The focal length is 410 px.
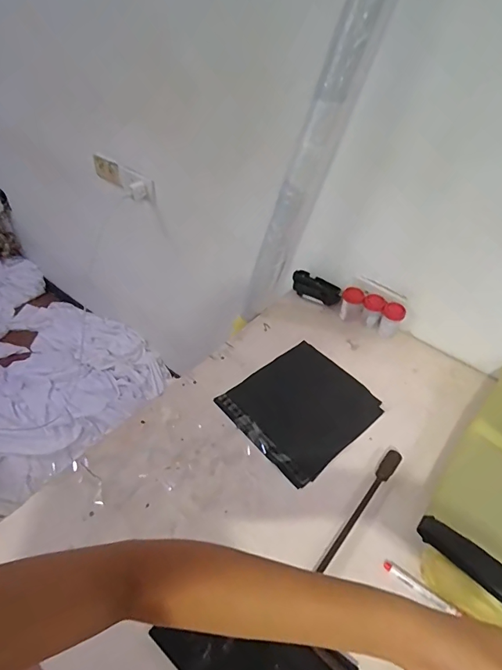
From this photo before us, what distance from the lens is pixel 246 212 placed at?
1491mm

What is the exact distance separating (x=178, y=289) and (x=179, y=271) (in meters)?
0.125

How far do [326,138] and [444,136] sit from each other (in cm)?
20.3

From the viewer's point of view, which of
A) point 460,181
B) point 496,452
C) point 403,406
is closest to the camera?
point 496,452

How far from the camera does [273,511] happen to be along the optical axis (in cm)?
59.7

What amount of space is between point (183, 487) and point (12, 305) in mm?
1838

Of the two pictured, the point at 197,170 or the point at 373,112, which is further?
the point at 197,170

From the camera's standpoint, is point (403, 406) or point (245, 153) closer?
point (403, 406)

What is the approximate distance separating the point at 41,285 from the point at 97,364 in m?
0.787

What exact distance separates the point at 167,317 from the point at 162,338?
5.40 inches

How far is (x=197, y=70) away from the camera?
80.2cm

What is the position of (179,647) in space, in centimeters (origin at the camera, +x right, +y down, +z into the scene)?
(-8.1, 35.3, 46.5)

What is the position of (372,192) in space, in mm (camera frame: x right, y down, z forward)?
(232, -273, 787)

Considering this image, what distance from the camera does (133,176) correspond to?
1.151 metres

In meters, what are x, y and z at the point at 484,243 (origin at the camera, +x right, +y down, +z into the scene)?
(0.402, -0.156, 0.706)

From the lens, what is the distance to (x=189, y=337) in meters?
2.083

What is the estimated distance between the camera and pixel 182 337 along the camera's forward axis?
2.082 m

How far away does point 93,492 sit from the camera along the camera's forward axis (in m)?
0.594

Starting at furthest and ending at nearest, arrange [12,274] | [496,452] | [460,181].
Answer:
[12,274] → [460,181] → [496,452]

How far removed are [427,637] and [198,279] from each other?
1643mm

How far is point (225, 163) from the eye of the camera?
121.0 centimetres

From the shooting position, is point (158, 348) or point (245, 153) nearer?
point (245, 153)

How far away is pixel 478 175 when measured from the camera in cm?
66.4
